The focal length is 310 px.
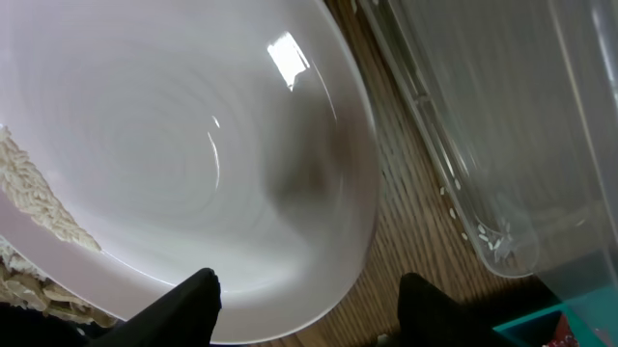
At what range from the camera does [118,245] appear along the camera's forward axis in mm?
171

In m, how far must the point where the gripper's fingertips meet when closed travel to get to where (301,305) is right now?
0.08

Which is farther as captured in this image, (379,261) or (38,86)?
(379,261)

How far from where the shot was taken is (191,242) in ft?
0.56

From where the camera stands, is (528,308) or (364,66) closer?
(364,66)

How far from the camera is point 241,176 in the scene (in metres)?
0.16

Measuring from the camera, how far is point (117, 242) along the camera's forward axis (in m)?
0.17

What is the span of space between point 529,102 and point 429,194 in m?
0.07

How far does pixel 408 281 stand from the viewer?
88 mm

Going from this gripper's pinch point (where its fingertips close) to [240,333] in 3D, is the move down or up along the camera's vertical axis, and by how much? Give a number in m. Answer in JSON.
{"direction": "down", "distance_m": 0.052}

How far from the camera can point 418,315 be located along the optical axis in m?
0.08

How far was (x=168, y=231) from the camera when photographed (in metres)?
0.17

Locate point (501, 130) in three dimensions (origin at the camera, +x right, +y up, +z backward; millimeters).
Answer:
(97, 22, -158)

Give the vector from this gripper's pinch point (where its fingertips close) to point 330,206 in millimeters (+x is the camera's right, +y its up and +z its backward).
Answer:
(12, 17, -66)

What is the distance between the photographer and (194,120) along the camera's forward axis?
0.15 metres

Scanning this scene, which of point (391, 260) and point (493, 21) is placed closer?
point (493, 21)

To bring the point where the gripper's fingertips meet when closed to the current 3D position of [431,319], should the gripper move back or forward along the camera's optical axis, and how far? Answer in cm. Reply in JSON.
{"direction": "back", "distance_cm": 2.3}

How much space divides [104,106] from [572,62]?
0.22m

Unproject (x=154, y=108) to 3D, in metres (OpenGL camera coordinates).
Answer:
(-0.074, 0.031, -0.147)

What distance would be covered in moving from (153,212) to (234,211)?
1.68 inches

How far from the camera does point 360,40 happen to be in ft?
0.47

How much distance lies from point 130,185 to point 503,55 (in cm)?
19.4

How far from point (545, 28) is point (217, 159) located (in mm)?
167

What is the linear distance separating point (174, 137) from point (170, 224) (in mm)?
48

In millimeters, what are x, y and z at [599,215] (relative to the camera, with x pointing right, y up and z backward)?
(163, -23, -175)
